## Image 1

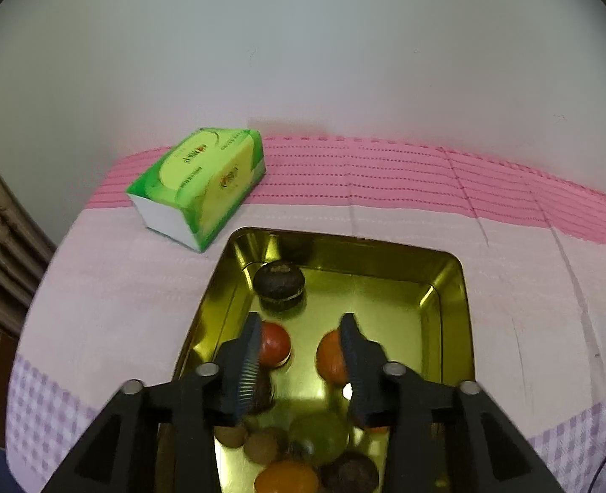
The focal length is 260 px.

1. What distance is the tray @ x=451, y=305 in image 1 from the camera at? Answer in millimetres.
approximately 171 mm
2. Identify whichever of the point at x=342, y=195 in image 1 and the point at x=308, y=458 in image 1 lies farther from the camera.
the point at x=342, y=195 in image 1
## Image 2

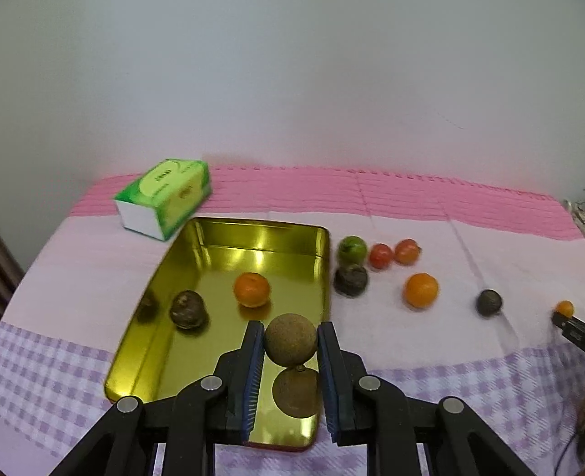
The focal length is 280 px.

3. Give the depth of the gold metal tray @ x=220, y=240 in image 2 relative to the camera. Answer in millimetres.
approximately 348 mm
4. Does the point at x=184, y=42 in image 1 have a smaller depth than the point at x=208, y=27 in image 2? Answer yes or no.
yes
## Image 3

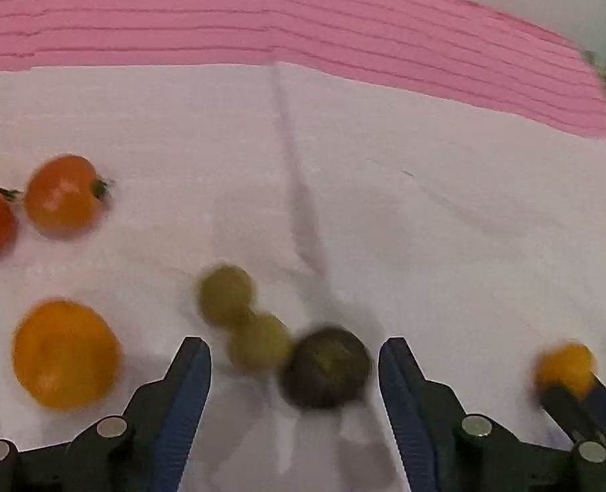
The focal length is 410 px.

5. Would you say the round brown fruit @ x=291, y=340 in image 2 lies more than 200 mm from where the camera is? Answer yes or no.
no
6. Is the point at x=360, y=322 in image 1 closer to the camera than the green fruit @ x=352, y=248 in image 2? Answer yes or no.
yes
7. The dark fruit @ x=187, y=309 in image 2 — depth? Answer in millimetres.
approximately 257 mm
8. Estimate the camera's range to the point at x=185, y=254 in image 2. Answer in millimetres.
approximately 323 mm
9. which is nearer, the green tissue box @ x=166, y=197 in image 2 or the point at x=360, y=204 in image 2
the green tissue box @ x=166, y=197 in image 2
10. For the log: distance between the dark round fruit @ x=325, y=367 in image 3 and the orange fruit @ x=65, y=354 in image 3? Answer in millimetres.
approximately 93 mm
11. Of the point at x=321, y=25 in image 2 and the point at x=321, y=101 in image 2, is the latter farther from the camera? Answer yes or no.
yes
